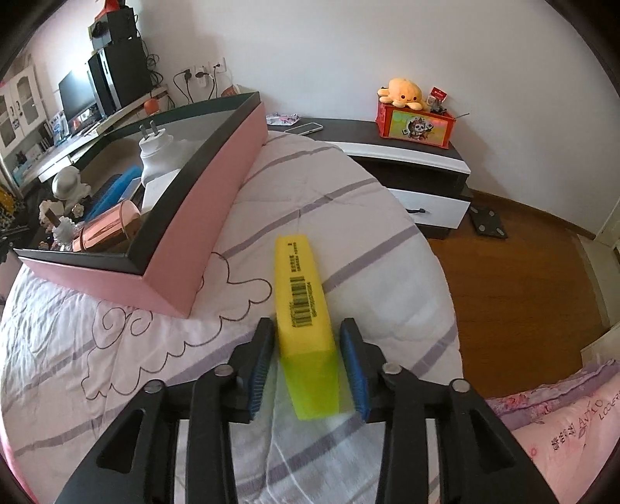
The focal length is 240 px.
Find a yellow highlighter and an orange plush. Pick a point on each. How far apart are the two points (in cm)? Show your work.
Yellow highlighter: pixel (309, 356), depth ≈ 10.0 cm
Orange plush: pixel (401, 93), depth ≈ 71.0 cm
Gap in the image plane ≈ 81.6 cm
Depth gap = 71.0 − 10.0 = 61.0 cm
Straight-line distance = √(gap in the image plane² + depth gap²) = √(81.6² + 61.0²) = 101.9 cm
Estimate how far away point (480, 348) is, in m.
0.73
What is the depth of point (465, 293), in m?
0.87
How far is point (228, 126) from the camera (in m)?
0.16
